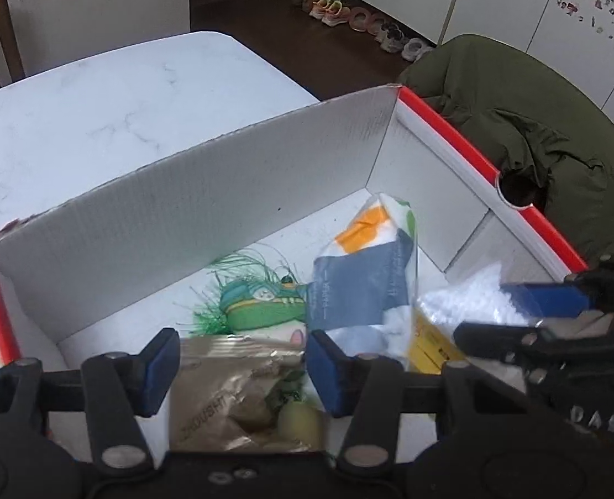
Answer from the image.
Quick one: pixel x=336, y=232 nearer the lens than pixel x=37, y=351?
no

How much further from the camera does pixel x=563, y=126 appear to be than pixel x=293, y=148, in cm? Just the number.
28.1

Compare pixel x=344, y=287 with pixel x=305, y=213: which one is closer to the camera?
pixel x=344, y=287

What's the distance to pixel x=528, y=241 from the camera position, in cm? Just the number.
23.5

